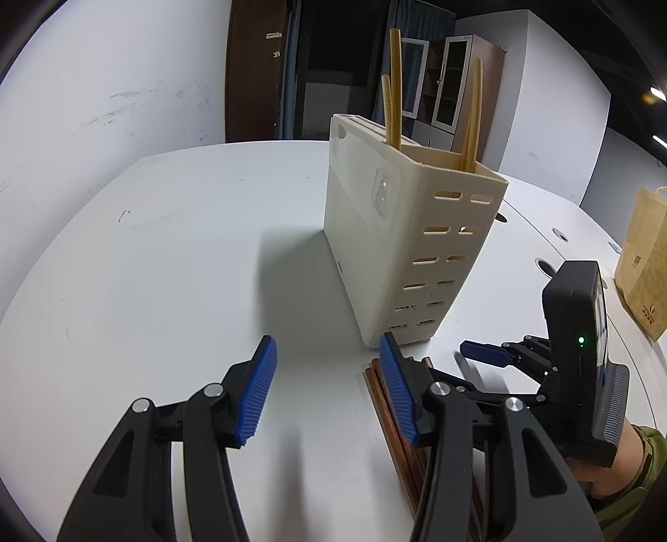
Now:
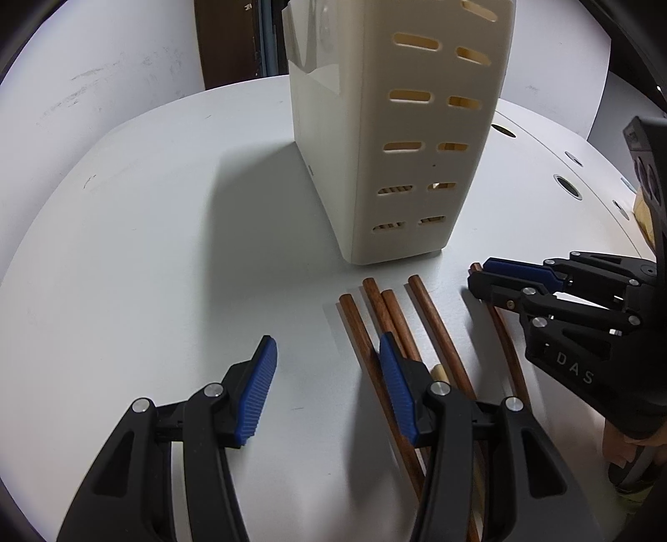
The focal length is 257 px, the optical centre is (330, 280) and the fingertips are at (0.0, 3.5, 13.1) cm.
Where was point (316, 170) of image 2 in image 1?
[346, 269]
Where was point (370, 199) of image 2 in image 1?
[391, 309]
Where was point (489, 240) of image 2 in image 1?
[467, 327]
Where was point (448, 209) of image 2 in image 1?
[437, 315]
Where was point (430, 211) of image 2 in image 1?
[426, 318]
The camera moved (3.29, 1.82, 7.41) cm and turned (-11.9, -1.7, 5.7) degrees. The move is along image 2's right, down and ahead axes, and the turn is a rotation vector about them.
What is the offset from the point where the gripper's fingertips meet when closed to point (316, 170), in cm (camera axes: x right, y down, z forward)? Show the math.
Same point in image 1: (346, 269)
Lens distortion: too large to triangulate
Depth by eye ≈ 18.1 cm
Right of the camera ≈ -1.0 cm
Down from the camera ≈ -8.3 cm
Offset = (right, down, depth) - fingertips = (-1.0, -8.3, 18.1) - (0.0, 3.5, 13.1) = (-1.0, -11.8, 5.0) cm
Is that point where the fingertips would close? no
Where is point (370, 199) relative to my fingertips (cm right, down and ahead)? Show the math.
Same point in image 1: (391, 309)
Lens distortion: too large to triangulate
Depth by eye ≈ 11.5 cm
Right of the camera ≈ 1.9 cm
Down from the camera ≈ -3.8 cm
Offset = (right, down, depth) - fingertips = (1.9, -3.8, 11.5) - (0.0, 3.5, 13.1) = (1.9, -7.3, -1.6) cm
Is that point where the fingertips would close? no
